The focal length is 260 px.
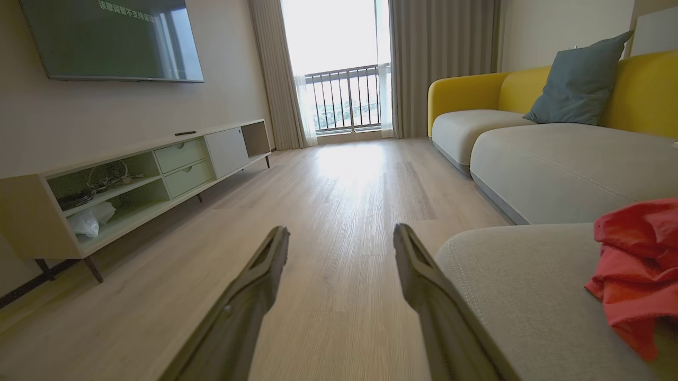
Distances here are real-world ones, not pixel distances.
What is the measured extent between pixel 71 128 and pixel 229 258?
1.08m

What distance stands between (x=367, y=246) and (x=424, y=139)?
2271 millimetres

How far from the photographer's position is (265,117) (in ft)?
11.19

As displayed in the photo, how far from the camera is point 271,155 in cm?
338.6

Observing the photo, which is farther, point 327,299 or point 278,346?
point 327,299

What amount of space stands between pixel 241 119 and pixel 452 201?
2367mm

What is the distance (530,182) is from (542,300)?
77.2cm

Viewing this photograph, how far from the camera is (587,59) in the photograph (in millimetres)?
1219

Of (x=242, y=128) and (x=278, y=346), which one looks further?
(x=242, y=128)

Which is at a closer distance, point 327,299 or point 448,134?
point 327,299

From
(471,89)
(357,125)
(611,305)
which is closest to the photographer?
(611,305)

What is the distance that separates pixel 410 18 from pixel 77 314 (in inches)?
147.00

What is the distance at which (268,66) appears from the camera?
3328 millimetres

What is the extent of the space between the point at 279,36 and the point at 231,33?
64.4 centimetres

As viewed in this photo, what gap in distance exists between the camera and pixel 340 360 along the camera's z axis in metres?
0.64

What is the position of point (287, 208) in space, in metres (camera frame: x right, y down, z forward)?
(-0.311, 0.114, 1.620)

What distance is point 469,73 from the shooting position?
317.4 centimetres

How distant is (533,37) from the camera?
2282mm

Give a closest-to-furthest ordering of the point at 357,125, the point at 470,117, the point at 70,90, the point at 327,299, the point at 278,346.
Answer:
the point at 278,346 < the point at 327,299 < the point at 70,90 < the point at 470,117 < the point at 357,125

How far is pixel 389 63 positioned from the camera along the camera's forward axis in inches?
129.19

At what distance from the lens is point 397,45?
3.15 m

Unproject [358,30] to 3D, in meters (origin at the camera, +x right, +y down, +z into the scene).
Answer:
(0.255, -1.986, 3.228)

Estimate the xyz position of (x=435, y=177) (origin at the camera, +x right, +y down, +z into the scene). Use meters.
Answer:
(0.677, -0.089, 1.811)
